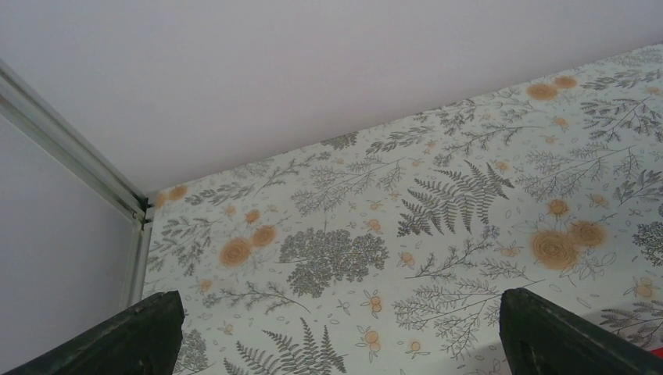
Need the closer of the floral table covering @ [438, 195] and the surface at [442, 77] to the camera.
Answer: the floral table covering @ [438, 195]
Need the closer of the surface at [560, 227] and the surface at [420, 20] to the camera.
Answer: the surface at [560, 227]
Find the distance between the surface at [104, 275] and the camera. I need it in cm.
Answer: roughly 44 cm
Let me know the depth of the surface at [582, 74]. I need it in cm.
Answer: roughly 51 cm
